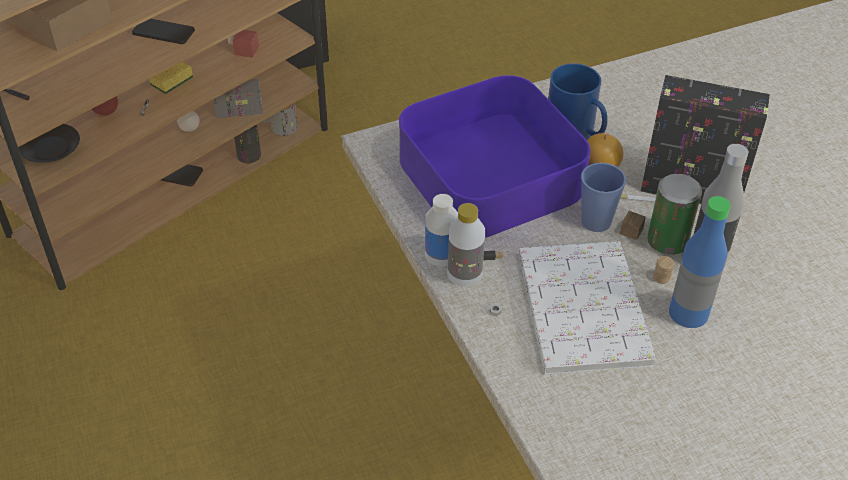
(1) Distance of the cup at x=600, y=195 from the lens? Round it. Tell me briefly.
Solution: 171 cm.
(2) Is the bottle at x=466, y=247 out past 100 cm from the camera?
Solution: yes
(3) please estimate depth for the surface at x=126, y=149
Round it. Tell me briefly.
Solution: Its depth is about 282 cm.
(4) which is deeper the book at x=585, y=308 or the surface at x=684, y=45
Tell me briefly.
Solution: Probably the surface at x=684, y=45.
(5) How far back from the lens is the cylinder at x=663, y=269? Round it. Tell me briefly.
Solution: Roughly 168 cm.
(6) What's the z-distance of the surface at x=450, y=136 from the camera? Round it. Tell me briefly.
Solution: About 194 cm.
(7) Check whether the distance from the camera to the surface at x=607, y=382 exceeds 240 cm.
Solution: no
(8) Could you estimate how far the surface at x=455, y=177 is from the camera? Round it. Tell me briefly.
Solution: Maybe 186 cm.
